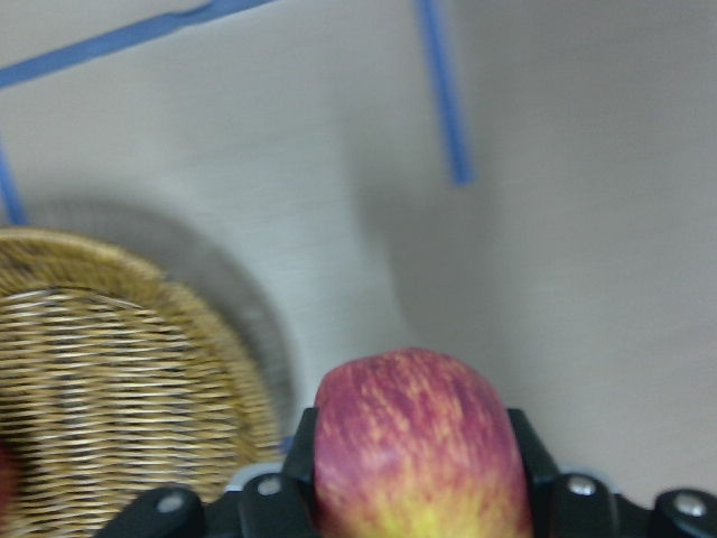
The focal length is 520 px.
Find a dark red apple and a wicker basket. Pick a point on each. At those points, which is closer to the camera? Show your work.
Dark red apple: pixel (417, 456), depth ~ 11.3 cm
Wicker basket: pixel (132, 392), depth ~ 30.4 cm
Comparison: 11.3 < 30.4
Closer: dark red apple
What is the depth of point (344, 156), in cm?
27.9
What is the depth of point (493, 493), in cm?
11.3
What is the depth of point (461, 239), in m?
0.29
